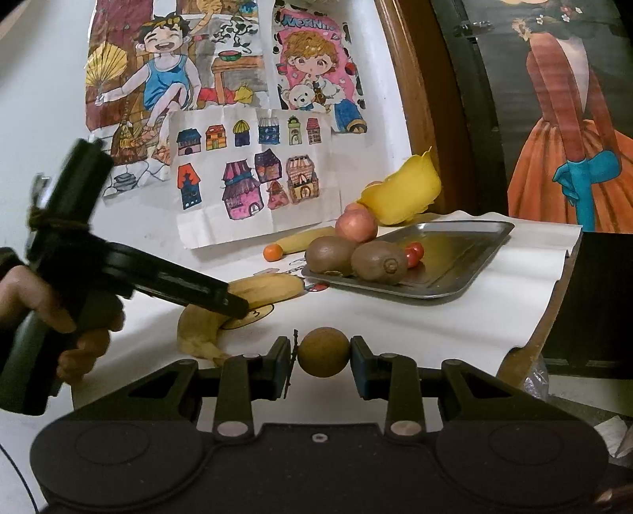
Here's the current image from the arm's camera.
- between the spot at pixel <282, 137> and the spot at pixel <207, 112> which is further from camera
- I'd go with the spot at pixel <282, 137>.
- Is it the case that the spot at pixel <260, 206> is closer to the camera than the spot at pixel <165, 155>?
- no
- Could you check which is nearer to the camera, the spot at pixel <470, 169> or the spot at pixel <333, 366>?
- The spot at pixel <333, 366>, by the look of it.
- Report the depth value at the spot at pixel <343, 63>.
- The camera is 62.6 centimeters from the spot at pixel <343, 63>.
